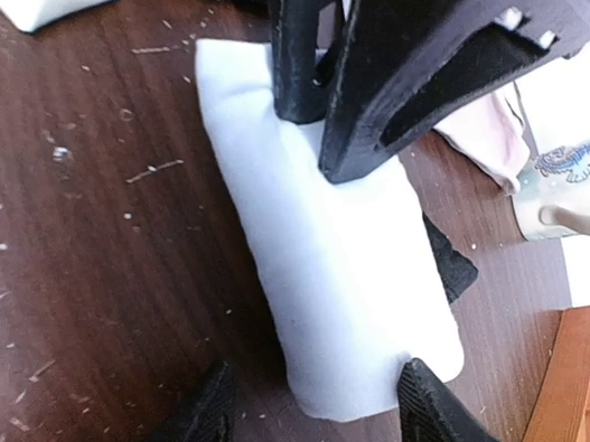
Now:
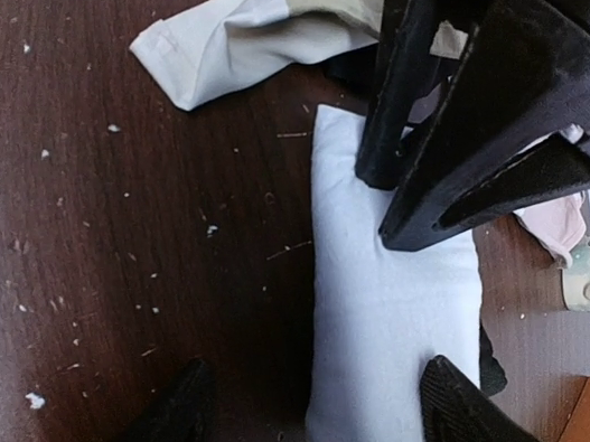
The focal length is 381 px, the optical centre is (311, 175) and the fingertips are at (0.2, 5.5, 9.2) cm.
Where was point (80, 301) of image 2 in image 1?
out of view
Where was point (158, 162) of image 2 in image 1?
[1, 87]
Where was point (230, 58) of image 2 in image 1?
out of view
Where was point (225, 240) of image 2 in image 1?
[76, 162]
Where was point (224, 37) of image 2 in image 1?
out of view
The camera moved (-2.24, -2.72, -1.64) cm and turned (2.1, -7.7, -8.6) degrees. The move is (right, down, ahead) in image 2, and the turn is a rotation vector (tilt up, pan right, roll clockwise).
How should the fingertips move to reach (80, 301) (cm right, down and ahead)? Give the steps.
Same point in image 1: out of view, so can't triangulate
Depth ~ 8.0 cm
Right of the camera ~ -5.9 cm
Down from the camera ~ 3.2 cm
Offset = (right, down, depth) - fingertips = (-5.9, 3.2, 8.0) - (0.2, 5.5, 9.2) = (-6.1, -2.3, -1.2) cm
Would the fingertips close on that exact spot? no
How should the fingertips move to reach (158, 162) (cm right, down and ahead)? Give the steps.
Same point in image 1: (1, 87)
Lens distortion: too large to triangulate
Depth ~ 10.0 cm
Right of the camera ~ -4.3 cm
Down from the camera ~ -0.4 cm
Offset = (right, down, depth) - fingertips = (-4.3, -0.4, 10.0) - (0.2, 5.5, 9.2) = (-4.5, -5.9, 0.8) cm
Would the fingertips close on that exact spot? no
